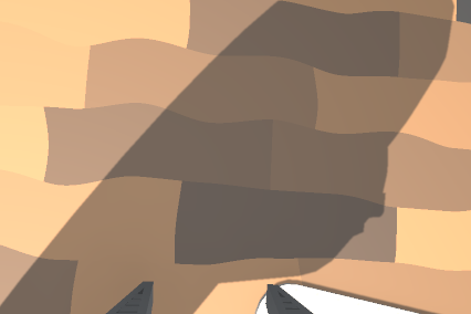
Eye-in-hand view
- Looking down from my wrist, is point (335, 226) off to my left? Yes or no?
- No
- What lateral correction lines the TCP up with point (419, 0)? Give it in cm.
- 11.9 cm to the right
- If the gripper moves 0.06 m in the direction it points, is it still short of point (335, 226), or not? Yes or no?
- No
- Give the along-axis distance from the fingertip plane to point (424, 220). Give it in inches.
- 1.5 in
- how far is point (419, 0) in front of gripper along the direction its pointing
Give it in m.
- 0.077 m
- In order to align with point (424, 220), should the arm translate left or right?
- Right
